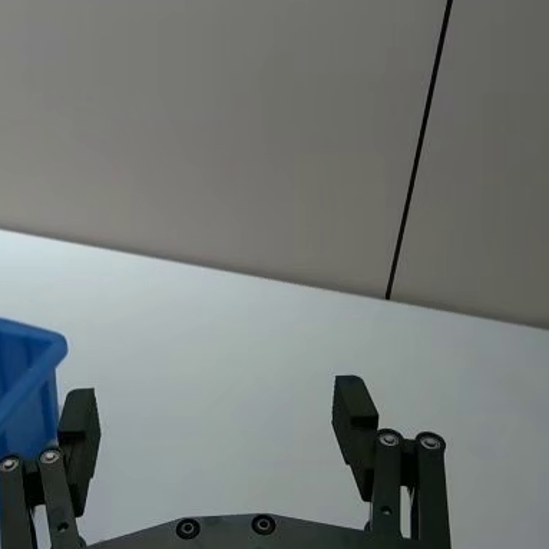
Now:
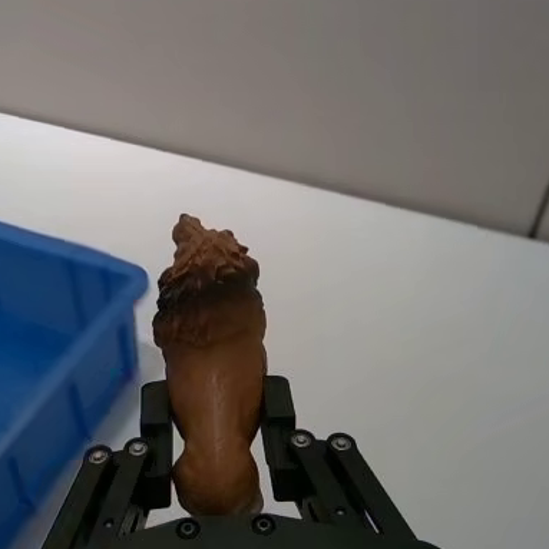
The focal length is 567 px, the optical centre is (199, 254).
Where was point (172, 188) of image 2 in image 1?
[82, 272]
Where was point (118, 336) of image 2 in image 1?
[41, 395]
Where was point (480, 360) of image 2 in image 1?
hidden
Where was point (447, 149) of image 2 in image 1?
[314, 230]
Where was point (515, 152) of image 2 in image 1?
[365, 230]
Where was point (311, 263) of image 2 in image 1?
[208, 330]
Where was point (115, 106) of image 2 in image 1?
[27, 202]
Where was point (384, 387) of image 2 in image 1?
[272, 427]
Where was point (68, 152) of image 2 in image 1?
out of view
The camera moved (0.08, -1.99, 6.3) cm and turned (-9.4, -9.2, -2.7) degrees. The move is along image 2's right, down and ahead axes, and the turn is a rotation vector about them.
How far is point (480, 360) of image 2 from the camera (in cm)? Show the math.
Match in image 1: hidden, so can't triangulate
Depth by eye ≈ 35.7 cm
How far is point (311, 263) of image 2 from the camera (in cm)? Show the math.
Match in image 1: (208, 330)
Lens distortion: small
With the camera's turn undone = (208, 330) rotated by (9.4, 9.2, 2.7) degrees = (298, 239)
Disparity in y = 239 − 263 = -24 px
Pixels from centre = 239 − 254 = -15 px
Depth = (focal length × move down − pixels from centre × move ahead) / disparity = (567 × (-1.99) − (-15) × 6.3) / (-24) = (-1128.33 − (-94.5)) / (-24) = -1033.83 / (-24) = 43.1 cm
